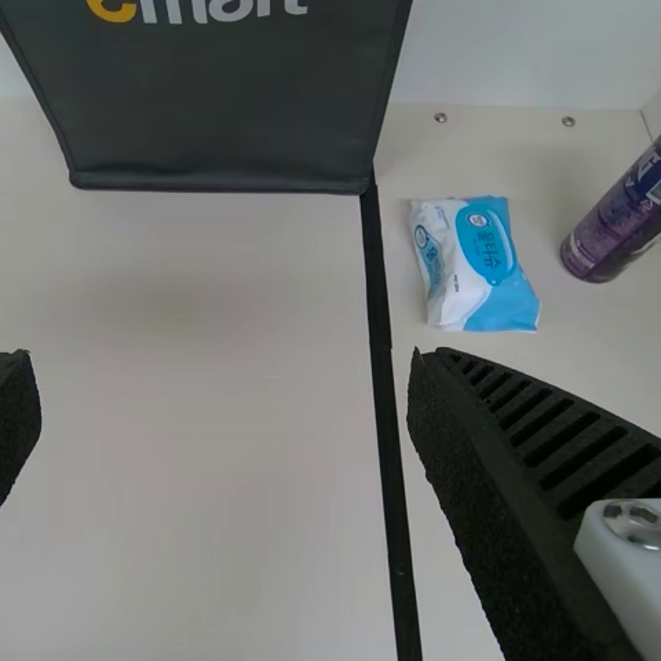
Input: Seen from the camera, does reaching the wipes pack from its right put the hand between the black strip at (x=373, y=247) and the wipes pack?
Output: no
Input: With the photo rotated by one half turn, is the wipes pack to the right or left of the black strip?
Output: left
